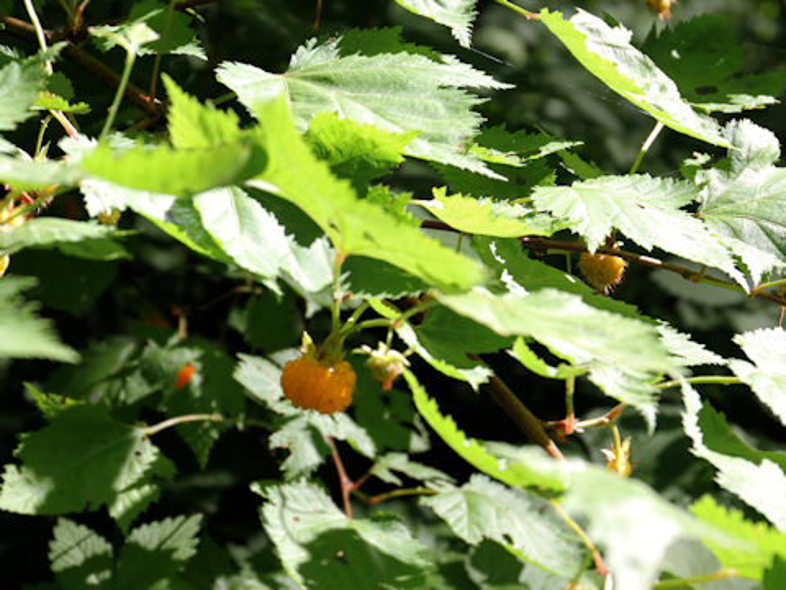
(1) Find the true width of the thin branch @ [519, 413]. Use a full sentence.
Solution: The thin branch @ [519, 413] is approximately 0.4 centimetres in width.
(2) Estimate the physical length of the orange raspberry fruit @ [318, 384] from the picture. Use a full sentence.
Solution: The estimate for the length of the orange raspberry fruit @ [318, 384] is 1.4 centimetres.
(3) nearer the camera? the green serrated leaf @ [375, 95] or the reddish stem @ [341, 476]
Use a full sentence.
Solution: For the green serrated leaf @ [375, 95] versus the reddish stem @ [341, 476], closer to the camera is the green serrated leaf.
